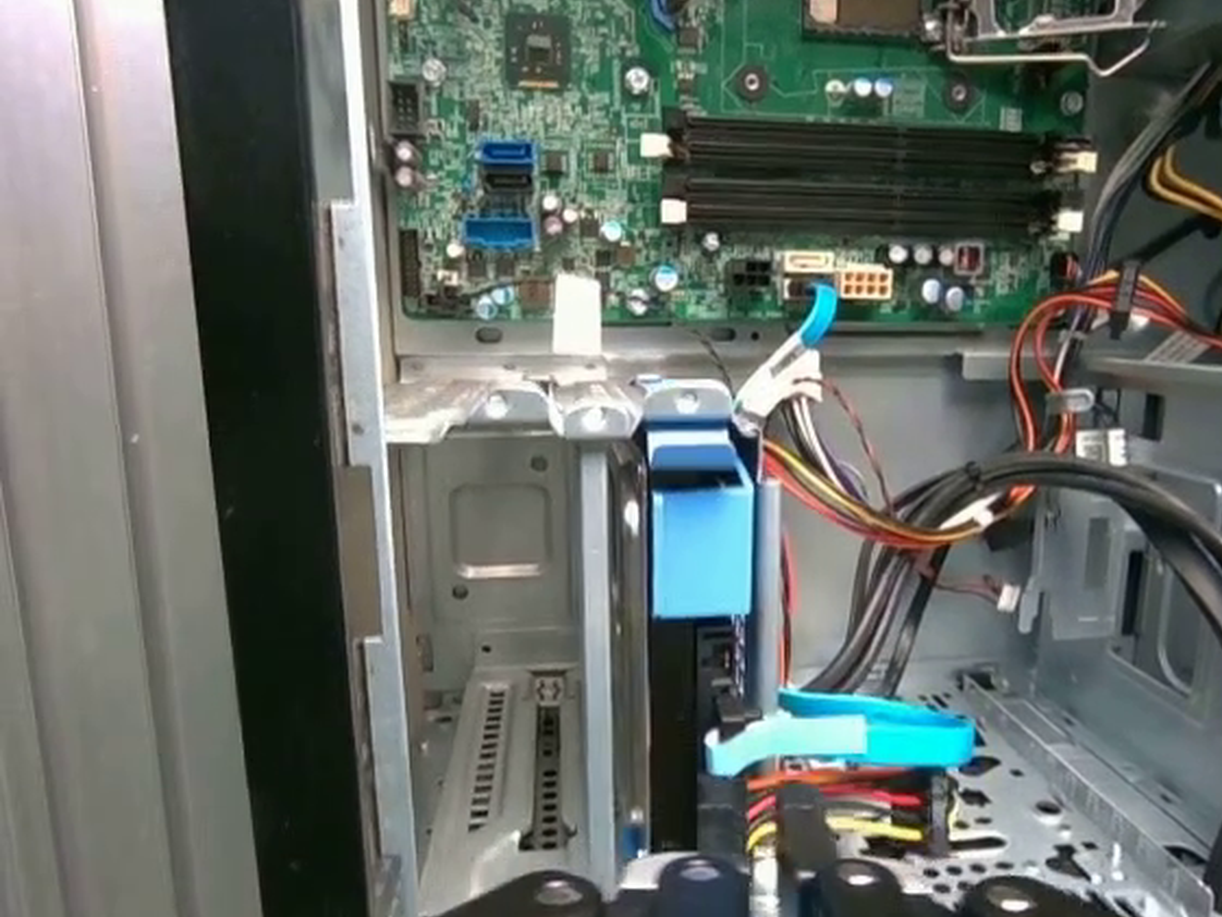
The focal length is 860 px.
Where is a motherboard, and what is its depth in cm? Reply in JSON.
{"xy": [704, 131], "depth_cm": 29.1}
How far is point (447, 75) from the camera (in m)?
0.282
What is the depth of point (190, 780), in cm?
32.8
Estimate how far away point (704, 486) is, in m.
0.175
